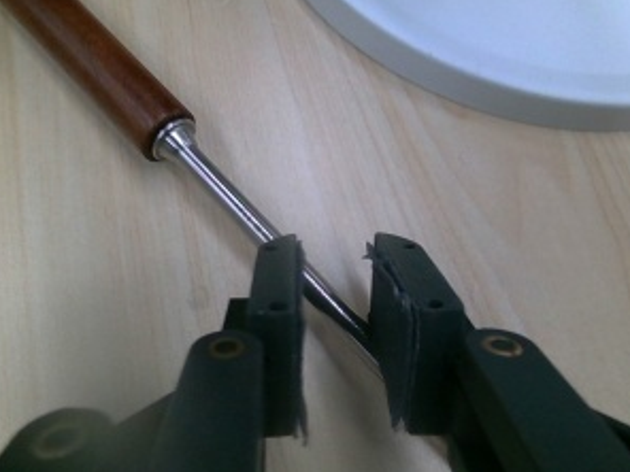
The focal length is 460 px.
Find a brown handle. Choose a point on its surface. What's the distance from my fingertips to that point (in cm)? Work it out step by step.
Where the fingertips would meet: at (332, 273), depth ≈ 11.2 cm
Brown handle: at (98, 62), depth ≈ 12.9 cm
Ahead = object depth - fingertip depth = 12.9 - 11.2 = 1.7 cm
Right of the fingertips ≈ -6.4 cm
Down from the fingertips ≈ -5.8 cm
Distance = √(ahead² + right² + down²) = √(1.7² + (-6.4)² + (-5.8)²) = 8.8 cm
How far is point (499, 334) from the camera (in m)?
0.07
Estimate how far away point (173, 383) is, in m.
0.11
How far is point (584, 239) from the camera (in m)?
0.13
